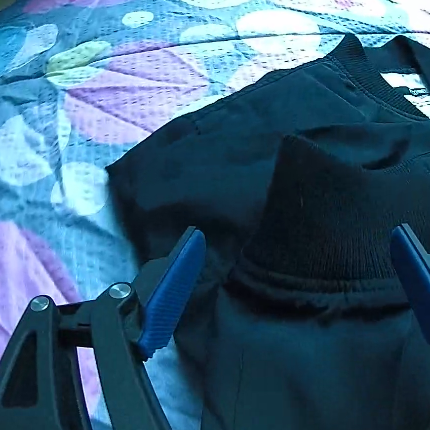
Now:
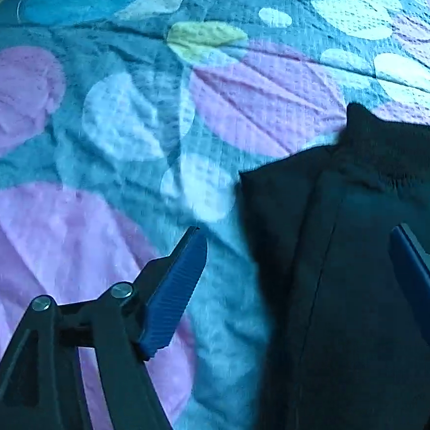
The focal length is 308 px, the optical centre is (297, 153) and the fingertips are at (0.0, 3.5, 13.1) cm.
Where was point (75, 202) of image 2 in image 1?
out of view
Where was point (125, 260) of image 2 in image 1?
[36, 267]
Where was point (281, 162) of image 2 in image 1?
[142, 143]
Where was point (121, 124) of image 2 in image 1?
[18, 157]
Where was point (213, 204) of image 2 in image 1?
[91, 199]
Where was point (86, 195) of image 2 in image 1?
[2, 224]
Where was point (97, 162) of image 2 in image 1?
[6, 195]
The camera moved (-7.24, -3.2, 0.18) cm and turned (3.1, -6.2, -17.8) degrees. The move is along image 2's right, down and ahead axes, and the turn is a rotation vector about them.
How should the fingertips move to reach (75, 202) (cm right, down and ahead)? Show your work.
Match in image 1: out of view, so can't triangulate
Depth by eye: about 14.8 cm
Right of the camera: about -13.4 cm
Down from the camera: about 3.0 cm
From the fingertips = (right, down, depth) - fingertips = (-13.4, 3.0, 14.8) - (0.0, 3.5, 13.1) = (-13.4, -0.5, 1.7) cm
Between the fingers? no
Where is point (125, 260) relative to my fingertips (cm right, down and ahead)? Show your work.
Match in image 1: (36, 267)
Lens distortion: too large to triangulate
Depth by eye: about 14.4 cm
Right of the camera: about -9.5 cm
Down from the camera: about 5.9 cm
From the fingertips = (right, down, depth) - fingertips = (-9.5, 5.9, 14.4) - (0.0, 3.5, 13.1) = (-9.5, 2.4, 1.3) cm
Between the fingers? no
